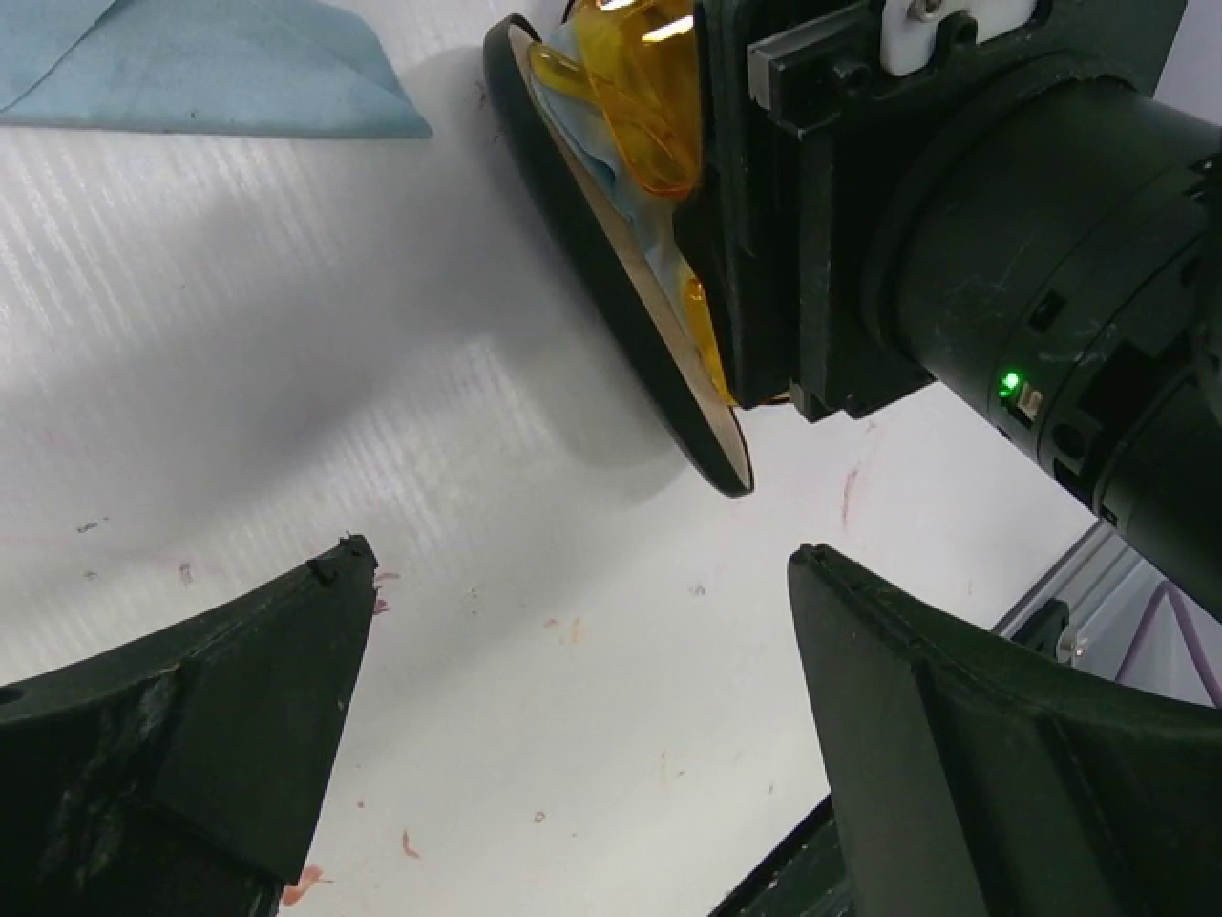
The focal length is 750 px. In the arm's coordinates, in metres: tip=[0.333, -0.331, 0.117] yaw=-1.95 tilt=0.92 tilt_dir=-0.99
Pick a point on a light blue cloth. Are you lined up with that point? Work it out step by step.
Light blue cloth: at (252, 67)
Spot straight below the gripper: (401, 488)
Offset right in the picture ≈ -0.035 m
Offset up in the picture ≈ 0.110 m
Picture right, in the arm's axes = (cos(yaw), sin(yaw)) = (cos(-1.95), sin(-1.95)) = (-0.370, -0.929)
Picture up, in the arm's axes = (-sin(yaw), cos(yaw)) = (0.929, -0.370)
Move = offset right · picture right + offset up · picture up = -0.035 · (-0.370, -0.929) + 0.110 · (0.929, -0.370) = (0.115, -0.008) m
Goal = tip + move = (0.333, -0.331) + (0.115, -0.008) = (0.448, -0.339) m
Length of the move = √(0.115² + (-0.008)²) = 0.115 m
Lined up (within 0.02 m)? 0.115 ≥ 0.02, so no
